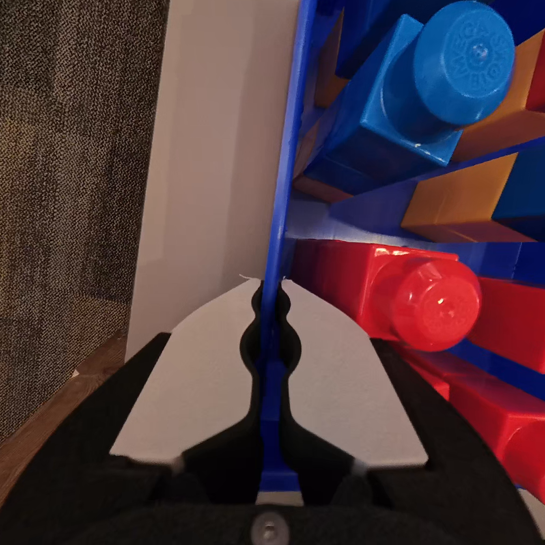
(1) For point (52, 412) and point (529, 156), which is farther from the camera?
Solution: point (52, 412)
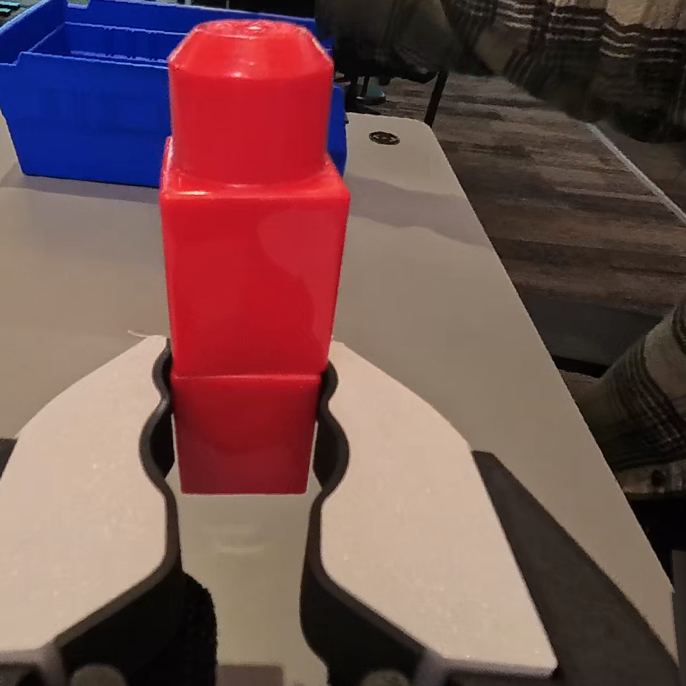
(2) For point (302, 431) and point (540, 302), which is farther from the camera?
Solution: point (540, 302)
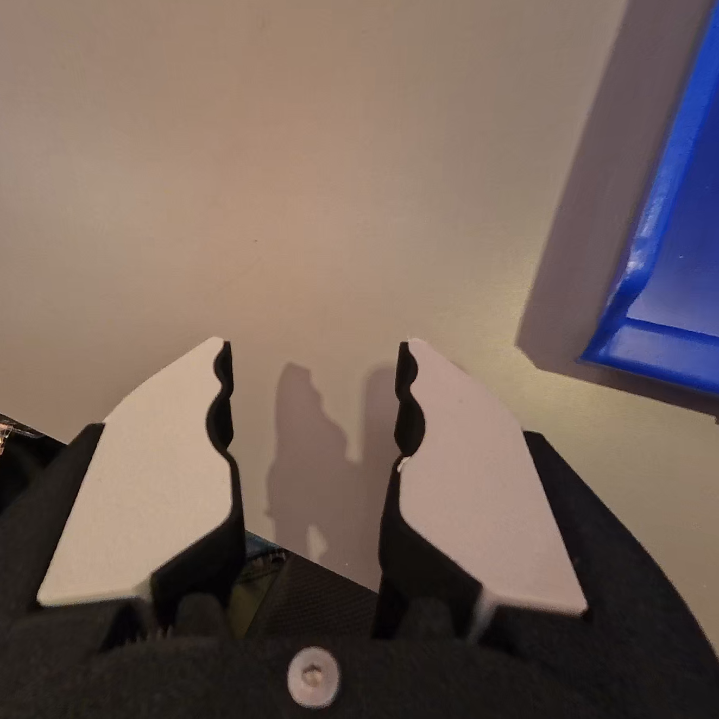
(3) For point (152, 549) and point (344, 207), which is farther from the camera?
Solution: point (344, 207)
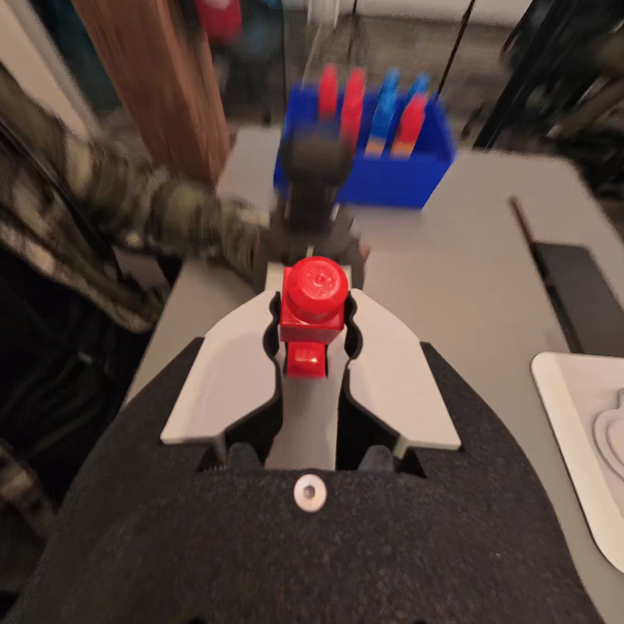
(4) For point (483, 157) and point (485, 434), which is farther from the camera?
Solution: point (483, 157)
